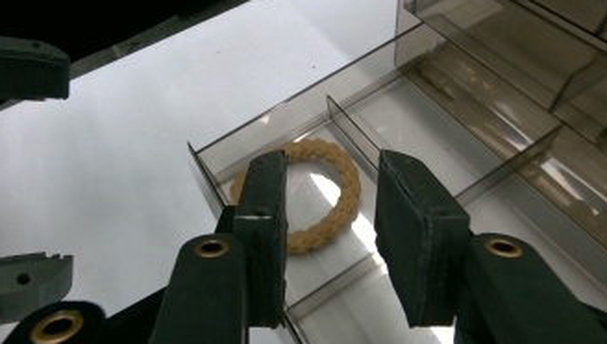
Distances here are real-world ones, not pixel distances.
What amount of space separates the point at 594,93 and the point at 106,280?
19.4cm

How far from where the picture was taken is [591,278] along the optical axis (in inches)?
5.79

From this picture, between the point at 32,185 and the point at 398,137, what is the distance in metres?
0.19

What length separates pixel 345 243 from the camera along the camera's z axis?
0.548 ft

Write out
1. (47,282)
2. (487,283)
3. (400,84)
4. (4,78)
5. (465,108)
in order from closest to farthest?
(487,283) < (47,282) < (4,78) < (465,108) < (400,84)

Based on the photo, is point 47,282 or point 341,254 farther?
point 341,254

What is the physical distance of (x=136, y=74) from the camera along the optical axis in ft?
0.79

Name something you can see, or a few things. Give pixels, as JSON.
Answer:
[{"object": "tan braided ring", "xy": [348, 178]}]

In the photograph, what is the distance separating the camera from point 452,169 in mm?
178

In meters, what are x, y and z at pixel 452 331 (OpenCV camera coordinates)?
(0.052, 0.056, 0.144)

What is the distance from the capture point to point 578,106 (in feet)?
0.42

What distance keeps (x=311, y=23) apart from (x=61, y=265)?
7.61 inches

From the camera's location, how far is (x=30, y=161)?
215 mm

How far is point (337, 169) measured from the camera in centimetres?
17.3

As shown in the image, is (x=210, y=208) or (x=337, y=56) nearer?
(x=210, y=208)

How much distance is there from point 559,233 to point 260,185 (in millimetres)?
133

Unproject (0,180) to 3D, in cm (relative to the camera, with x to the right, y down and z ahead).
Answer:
(-16.2, 0.4, 21.2)

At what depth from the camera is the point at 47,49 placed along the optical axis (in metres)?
0.15
